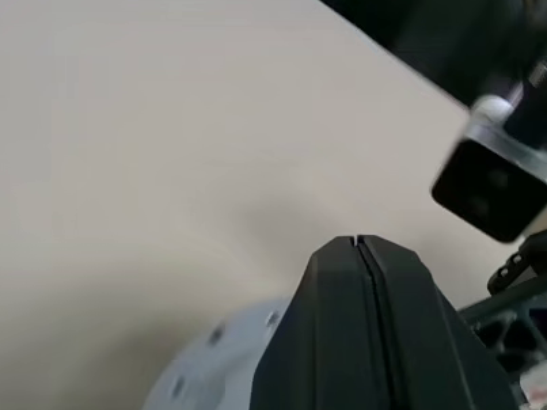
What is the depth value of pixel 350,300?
Maybe 69 millimetres.
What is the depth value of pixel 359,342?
Maybe 63 millimetres.
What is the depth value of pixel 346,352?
Maybe 62 millimetres.
